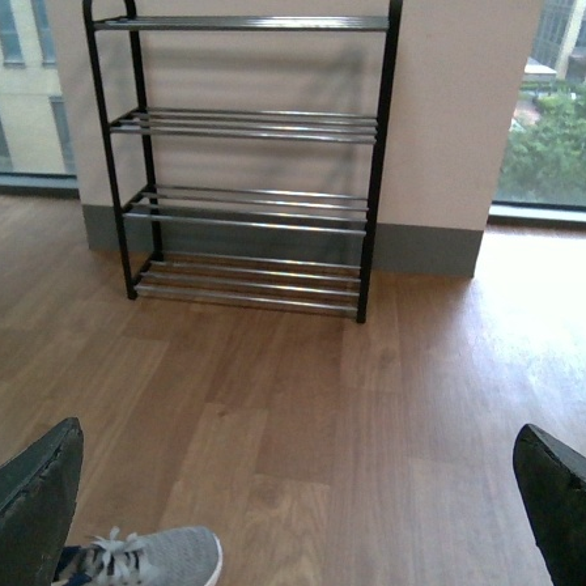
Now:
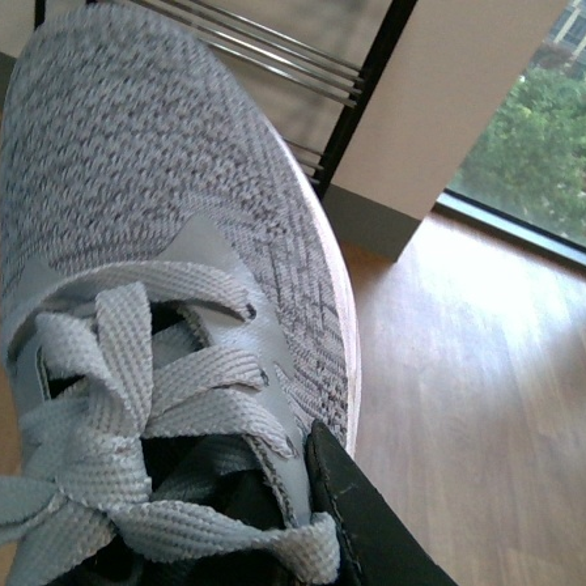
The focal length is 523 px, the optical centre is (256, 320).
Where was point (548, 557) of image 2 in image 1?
out of view
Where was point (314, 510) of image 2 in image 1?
on the gripper
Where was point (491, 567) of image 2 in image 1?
out of view
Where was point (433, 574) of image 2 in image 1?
on the gripper
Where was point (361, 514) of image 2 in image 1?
on the gripper
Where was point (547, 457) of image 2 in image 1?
out of view
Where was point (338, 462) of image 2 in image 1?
on the gripper
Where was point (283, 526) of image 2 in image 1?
on the gripper
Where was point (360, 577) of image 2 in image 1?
on the gripper
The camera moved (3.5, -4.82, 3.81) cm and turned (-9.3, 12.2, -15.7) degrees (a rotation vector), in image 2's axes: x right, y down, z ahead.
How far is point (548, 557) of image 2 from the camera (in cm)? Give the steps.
Same point in image 1: out of view, so can't triangulate
Depth by eye ≈ 76.1 cm
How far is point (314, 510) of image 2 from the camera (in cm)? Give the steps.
Same point in image 1: it moves with the camera, so can't triangulate
Depth by eye ≈ 7.5 cm
